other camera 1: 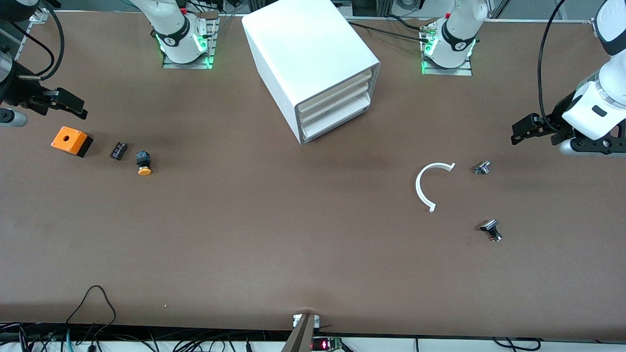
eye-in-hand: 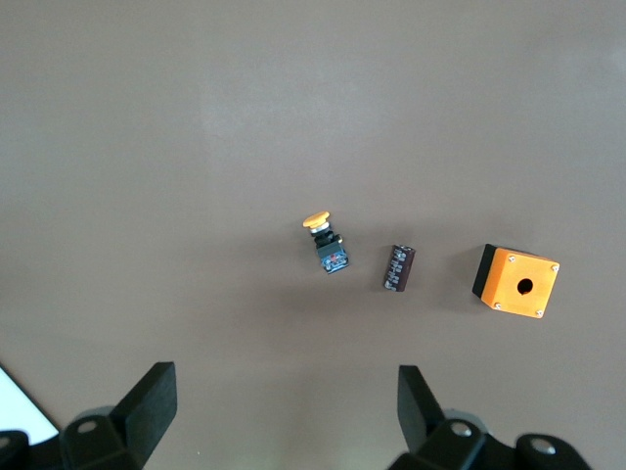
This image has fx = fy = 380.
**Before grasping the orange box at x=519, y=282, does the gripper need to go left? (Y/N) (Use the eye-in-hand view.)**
N

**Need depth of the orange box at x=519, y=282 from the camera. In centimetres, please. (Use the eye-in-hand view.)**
50.2 centimetres

